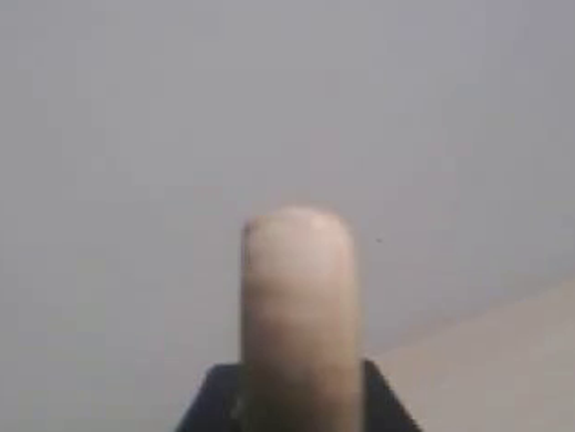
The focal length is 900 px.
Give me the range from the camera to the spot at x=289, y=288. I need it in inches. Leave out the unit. 3.3
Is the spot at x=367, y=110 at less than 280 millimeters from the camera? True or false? false
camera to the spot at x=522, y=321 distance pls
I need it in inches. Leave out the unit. 23.9
